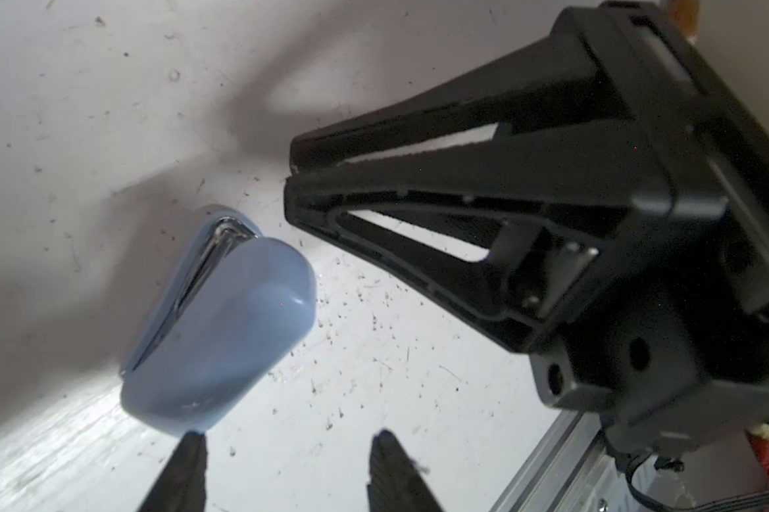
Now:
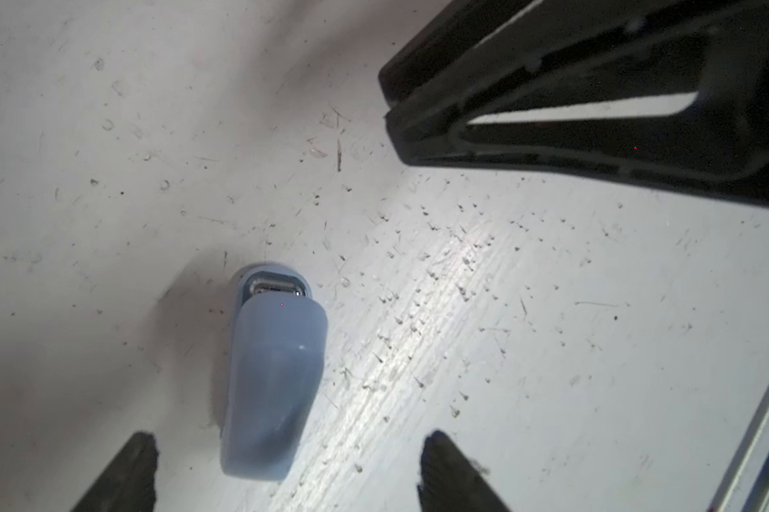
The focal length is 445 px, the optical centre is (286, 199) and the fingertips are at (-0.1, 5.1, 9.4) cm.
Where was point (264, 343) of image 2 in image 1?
[269, 286]
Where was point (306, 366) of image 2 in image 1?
[294, 324]
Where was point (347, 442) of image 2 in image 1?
[233, 422]
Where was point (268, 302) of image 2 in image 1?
[277, 248]
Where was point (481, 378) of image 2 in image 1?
[358, 402]
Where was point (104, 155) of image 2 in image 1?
[125, 1]
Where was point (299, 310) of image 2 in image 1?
[300, 267]
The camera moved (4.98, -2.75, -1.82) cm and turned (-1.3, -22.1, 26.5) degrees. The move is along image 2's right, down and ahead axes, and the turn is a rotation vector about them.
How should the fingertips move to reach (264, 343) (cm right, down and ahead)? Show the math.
Same point in image 1: (269, 286)
Lens distortion: small
Corrected for the turn = (269, 286) rotated by (1.3, 22.1, -26.5) degrees = (483, 239)
Shift in x = 483 - 264 = 219 px
Pixels from centre = 483 - 286 = 197 px
Depth = (focal length * move right - pixels from centre * move ahead) / shift = (445 * 4.98 - 197 * (-1.82)) / 219 = (2216.1 - (-358.54)) / 219 = 2574.64 / 219 = 11.8 cm
Right of the camera ≈ -0.6 cm
Down from the camera ≈ 3.6 cm
Offset = (right, down, depth) - fingertips = (-0.6, 3.6, 11.8) - (-0.1, 5.1, 9.4) = (-0.5, -1.5, 2.4) cm
Between the fingers? no
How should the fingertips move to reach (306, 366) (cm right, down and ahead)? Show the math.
Same point in image 1: (294, 324)
Lens distortion: small
Corrected for the turn = (294, 324) rotated by (1.3, 22.1, -26.5) degrees = (530, 266)
Shift in x = 530 - 306 = 224 px
Pixels from centre = 530 - 286 = 244 px
Depth = (focal length * move right - pixels from centre * move ahead) / shift = (445 * 4.98 - 244 * (-1.82)) / 224 = (2216.1 - (-444.08)) / 224 = 2660.18 / 224 = 11.9 cm
Right of the camera ≈ 0.5 cm
Down from the camera ≈ 4.2 cm
Offset = (right, down, depth) - fingertips = (0.5, 4.2, 11.9) - (-0.1, 5.1, 9.4) = (0.6, -0.9, 2.5) cm
Between the fingers? no
